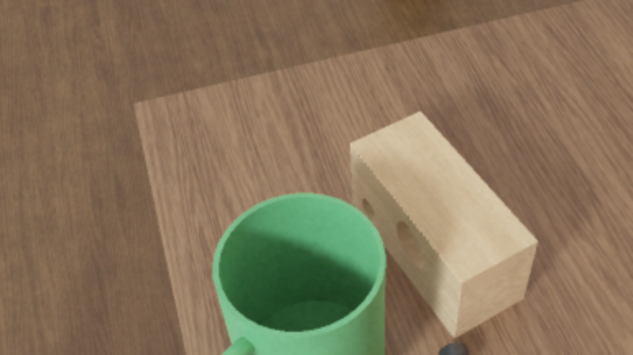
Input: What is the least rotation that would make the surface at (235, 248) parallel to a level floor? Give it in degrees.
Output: 90
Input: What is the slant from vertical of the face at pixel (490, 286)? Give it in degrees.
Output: 0
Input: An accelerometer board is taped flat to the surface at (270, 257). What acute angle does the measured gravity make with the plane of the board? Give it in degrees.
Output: 0
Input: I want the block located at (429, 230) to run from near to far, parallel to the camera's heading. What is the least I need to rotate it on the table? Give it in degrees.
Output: 25
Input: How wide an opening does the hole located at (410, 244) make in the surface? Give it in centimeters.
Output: 3
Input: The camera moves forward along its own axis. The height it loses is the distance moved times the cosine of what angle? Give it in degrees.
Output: 40
